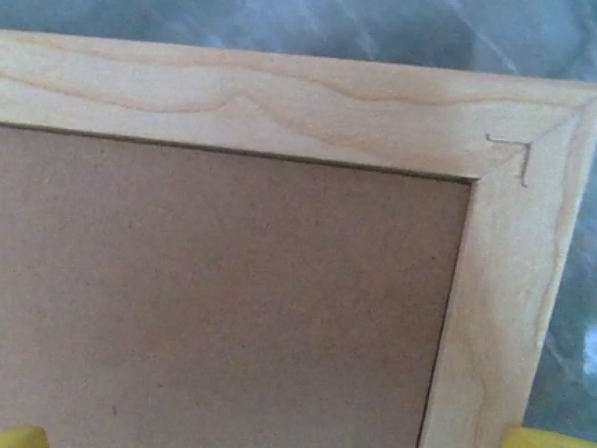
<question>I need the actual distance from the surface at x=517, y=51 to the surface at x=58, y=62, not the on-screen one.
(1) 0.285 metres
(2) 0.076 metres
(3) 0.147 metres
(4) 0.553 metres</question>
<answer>2</answer>
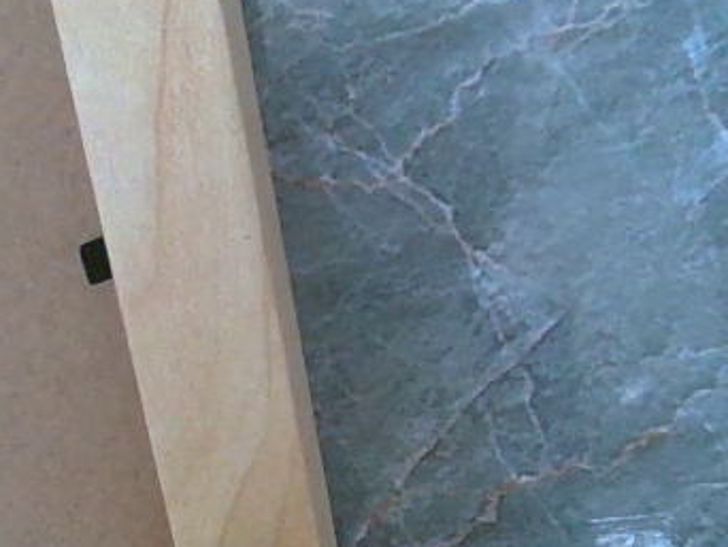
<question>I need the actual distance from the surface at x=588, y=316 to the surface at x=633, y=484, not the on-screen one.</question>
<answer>0.021 metres</answer>
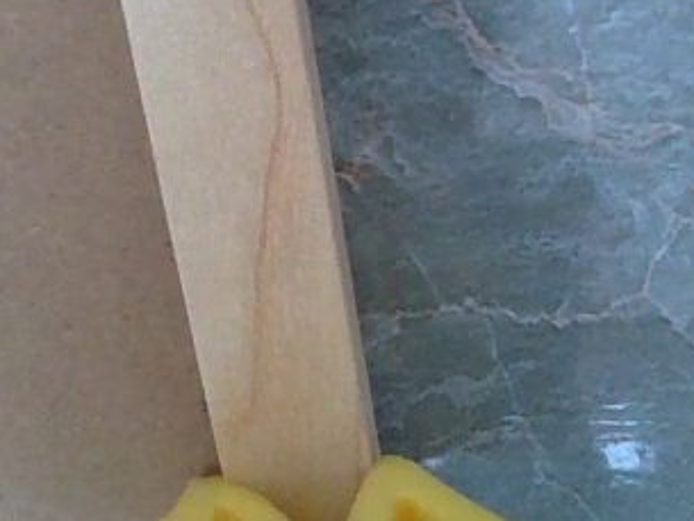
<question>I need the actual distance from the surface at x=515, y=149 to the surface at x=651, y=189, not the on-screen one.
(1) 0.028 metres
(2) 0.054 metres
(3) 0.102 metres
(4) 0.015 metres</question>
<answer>4</answer>
